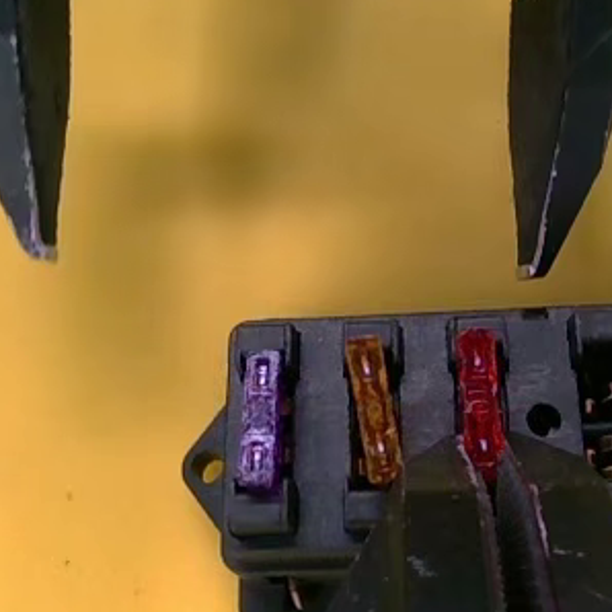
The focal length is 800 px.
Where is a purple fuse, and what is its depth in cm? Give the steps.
Position in the image: (257, 477)
Opposite edges: (256, 494), (268, 352)
Apparent size = sqrt((268 - 256)^2 + (494 - 352)^2) = 143 px
Actual size ≈ 2.0 cm
Distance = focal length * actual size / apparent size = 800 * 2.0 / 143 = 11.2 cm
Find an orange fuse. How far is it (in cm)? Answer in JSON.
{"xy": [366, 370], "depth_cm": 11.0}
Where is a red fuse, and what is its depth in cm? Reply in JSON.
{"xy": [477, 343], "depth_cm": 11.3}
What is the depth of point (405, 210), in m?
0.151
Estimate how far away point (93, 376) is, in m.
0.142
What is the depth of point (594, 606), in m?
0.066
